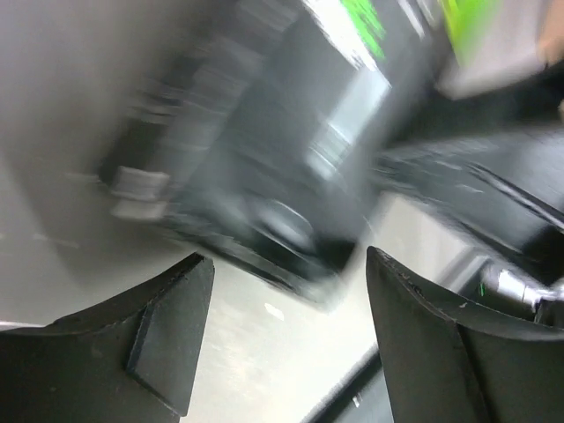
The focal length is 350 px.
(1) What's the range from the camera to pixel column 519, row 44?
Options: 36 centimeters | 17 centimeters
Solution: 36 centimeters
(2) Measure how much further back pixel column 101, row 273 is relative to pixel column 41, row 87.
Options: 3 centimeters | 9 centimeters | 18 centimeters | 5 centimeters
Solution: 3 centimeters
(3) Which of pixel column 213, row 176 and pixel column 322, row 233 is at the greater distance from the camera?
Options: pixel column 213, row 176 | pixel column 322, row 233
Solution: pixel column 322, row 233
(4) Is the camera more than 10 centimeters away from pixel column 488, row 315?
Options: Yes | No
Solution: No
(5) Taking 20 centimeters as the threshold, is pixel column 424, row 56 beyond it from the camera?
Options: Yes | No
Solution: No
